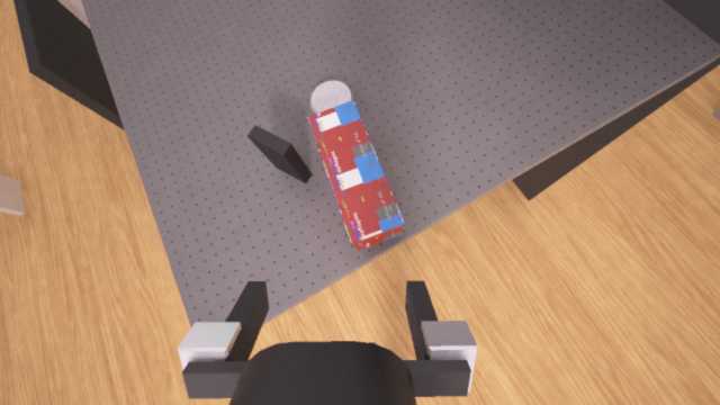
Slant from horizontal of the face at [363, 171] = 0°
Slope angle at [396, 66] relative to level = 0°
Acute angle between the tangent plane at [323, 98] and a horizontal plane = 0°
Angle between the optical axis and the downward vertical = 18°
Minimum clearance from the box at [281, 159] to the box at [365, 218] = 3.4 cm
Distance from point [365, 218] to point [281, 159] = 16.7 cm
